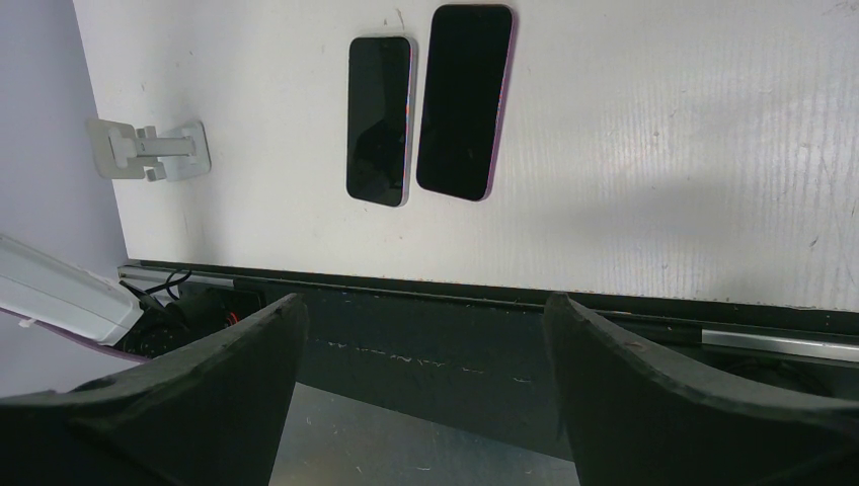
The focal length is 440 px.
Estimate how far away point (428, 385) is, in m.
0.434
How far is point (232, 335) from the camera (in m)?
0.103
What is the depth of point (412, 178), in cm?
39.6
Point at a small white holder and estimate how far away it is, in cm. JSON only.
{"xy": [135, 154], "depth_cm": 49.1}
